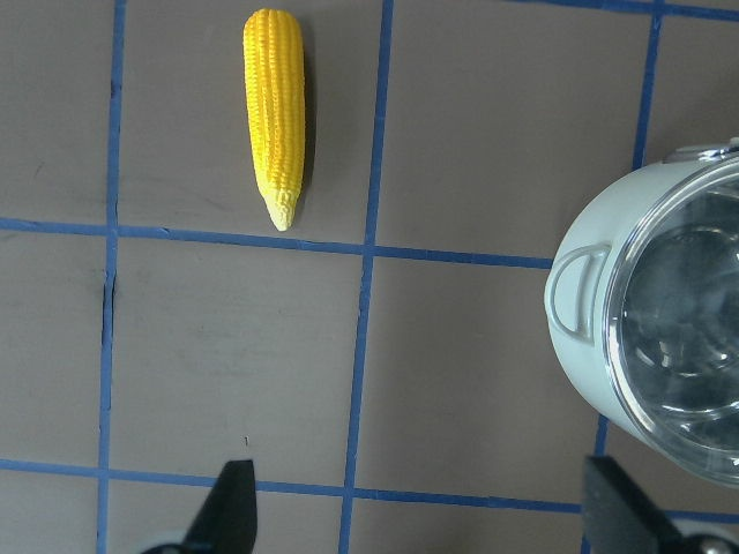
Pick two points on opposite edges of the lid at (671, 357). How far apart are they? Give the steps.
Real size ≈ 19.0 cm
Edge pixels: (671, 189), (671, 457)
Size in pixels = 457 - 189 = 268 px
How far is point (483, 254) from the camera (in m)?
0.499
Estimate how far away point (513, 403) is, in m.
0.513
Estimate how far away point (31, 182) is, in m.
0.491
